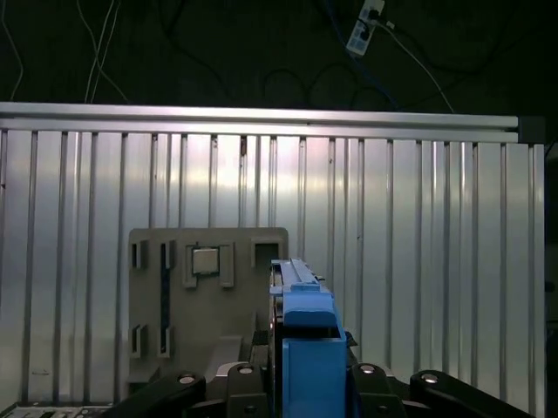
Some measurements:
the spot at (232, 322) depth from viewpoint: 449 mm
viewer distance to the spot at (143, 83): 1291 mm
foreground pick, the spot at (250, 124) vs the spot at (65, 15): the spot at (250, 124)
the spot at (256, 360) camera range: 129 mm
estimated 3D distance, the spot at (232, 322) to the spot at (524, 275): 402 mm
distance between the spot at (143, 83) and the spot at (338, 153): 1092 mm
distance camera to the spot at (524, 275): 468 mm
